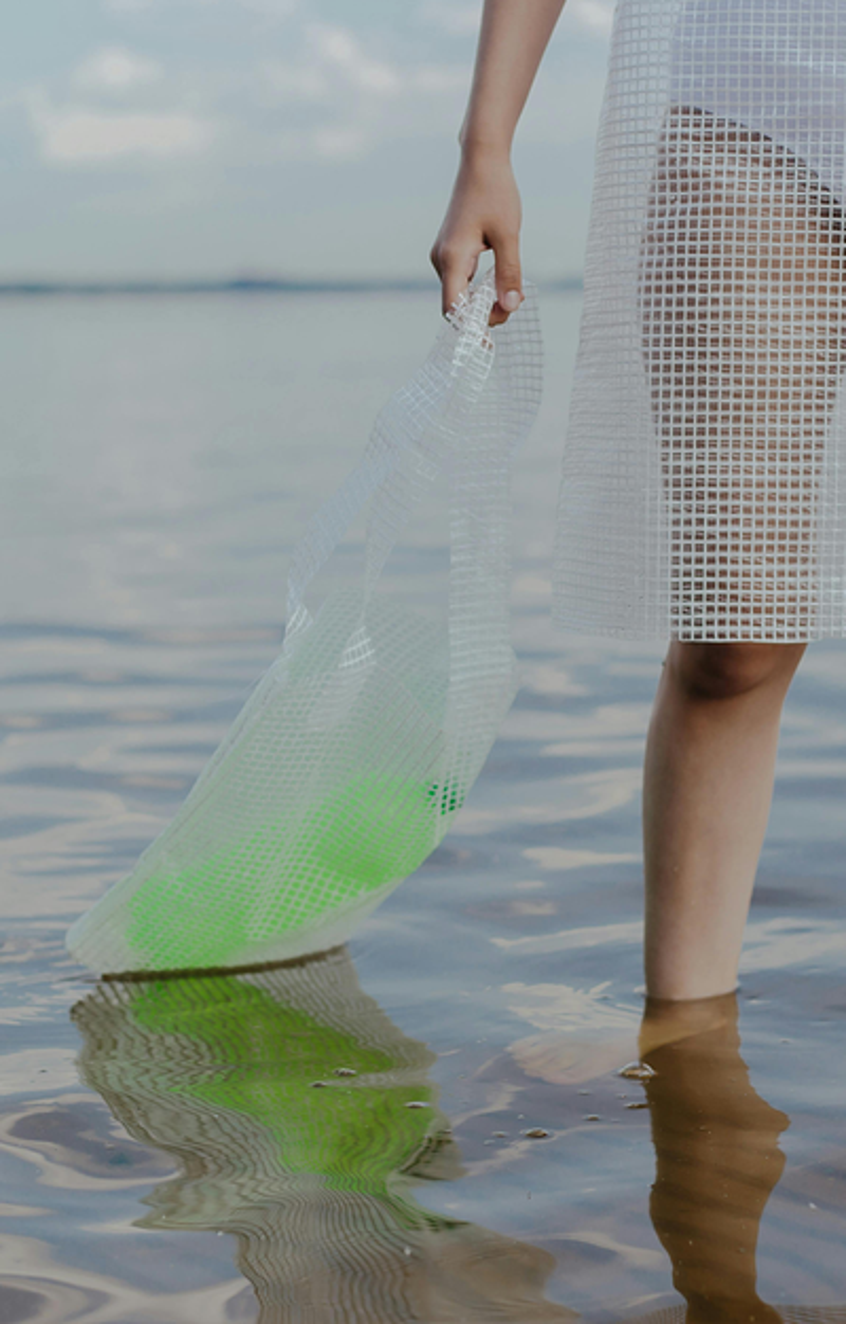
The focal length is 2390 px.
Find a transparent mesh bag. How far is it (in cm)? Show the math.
Position in the image: (354, 690)
Opposite edges: (214, 963), (531, 297)
Size in pixels = √((531 - 214)² + (963 - 297)²) = 738 px
Real size ≈ 64.0 cm
Depth = focal length · real size / size in pixels = 2390 · 64.0 / 738 = 207.3 cm
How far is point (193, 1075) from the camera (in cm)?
191.9
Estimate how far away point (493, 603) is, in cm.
199.2
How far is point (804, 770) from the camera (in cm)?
267.5
